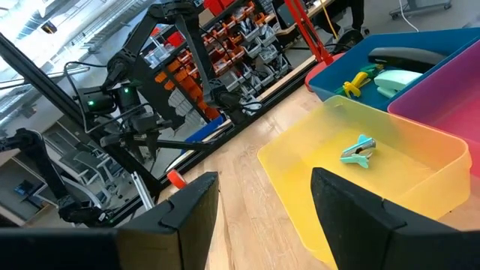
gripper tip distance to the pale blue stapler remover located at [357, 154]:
0.304 m.
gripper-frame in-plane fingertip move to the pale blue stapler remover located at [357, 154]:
0.165 m right / 0.098 m down.
